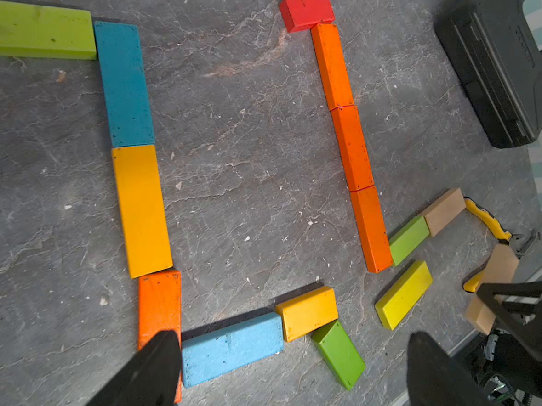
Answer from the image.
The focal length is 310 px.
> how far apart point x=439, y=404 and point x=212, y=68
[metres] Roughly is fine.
0.28 m
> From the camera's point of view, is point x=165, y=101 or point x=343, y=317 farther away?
point x=343, y=317
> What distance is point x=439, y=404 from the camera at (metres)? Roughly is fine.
0.08 m
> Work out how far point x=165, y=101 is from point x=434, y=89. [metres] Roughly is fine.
0.38 m
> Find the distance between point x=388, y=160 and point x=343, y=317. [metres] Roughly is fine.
0.18 m
